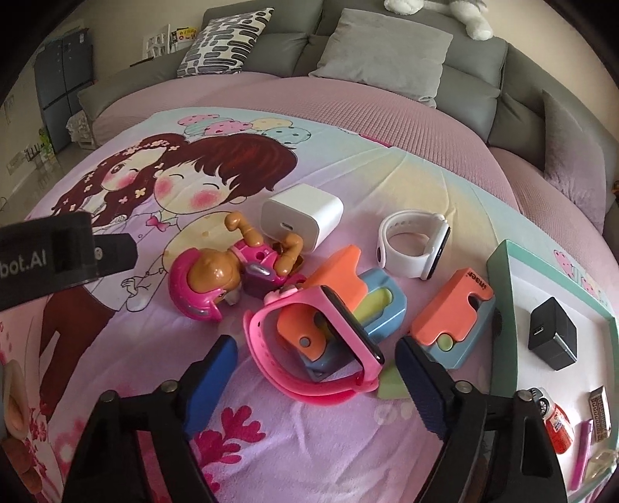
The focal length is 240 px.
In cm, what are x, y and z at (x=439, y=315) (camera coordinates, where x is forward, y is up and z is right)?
(12.3, -2.4, 7.3)

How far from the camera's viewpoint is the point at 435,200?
0.211 m

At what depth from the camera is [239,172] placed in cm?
20.1

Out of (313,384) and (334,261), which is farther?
(334,261)

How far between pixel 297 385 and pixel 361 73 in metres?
0.790

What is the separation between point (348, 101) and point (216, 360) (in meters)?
0.523

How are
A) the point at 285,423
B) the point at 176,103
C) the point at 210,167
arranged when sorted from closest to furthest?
the point at 285,423 → the point at 210,167 → the point at 176,103

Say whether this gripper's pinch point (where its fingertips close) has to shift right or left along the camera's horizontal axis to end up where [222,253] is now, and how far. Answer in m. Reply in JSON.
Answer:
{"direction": "left", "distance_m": 0.045}

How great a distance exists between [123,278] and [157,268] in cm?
3.1

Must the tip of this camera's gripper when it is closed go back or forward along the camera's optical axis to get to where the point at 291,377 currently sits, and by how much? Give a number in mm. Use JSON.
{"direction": "back", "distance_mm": 20}

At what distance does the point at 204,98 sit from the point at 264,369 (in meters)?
0.678

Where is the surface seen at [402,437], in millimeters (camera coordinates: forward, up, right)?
(99, -88, 47)

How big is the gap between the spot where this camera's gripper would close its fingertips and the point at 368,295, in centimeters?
3.8

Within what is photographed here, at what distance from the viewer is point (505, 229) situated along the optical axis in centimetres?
20.5

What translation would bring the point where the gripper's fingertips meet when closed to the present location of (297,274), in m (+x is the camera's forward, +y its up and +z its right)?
(0.011, 0.036, -0.011)

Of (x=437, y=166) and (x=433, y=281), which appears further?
(x=437, y=166)

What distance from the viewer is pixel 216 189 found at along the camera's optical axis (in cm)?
18.7

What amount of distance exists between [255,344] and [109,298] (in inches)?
4.68

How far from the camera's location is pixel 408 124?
0.370 metres

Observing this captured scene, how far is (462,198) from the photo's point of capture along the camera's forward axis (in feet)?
0.731

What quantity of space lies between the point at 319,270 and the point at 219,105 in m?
0.463

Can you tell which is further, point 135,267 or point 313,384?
point 135,267

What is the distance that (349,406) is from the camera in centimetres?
10.8

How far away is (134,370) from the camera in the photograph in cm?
10.0

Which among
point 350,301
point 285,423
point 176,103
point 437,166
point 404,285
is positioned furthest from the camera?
point 176,103

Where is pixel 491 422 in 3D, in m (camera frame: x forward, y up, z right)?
(0.053, -0.052, 0.062)

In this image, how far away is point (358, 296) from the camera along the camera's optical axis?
0.125 meters
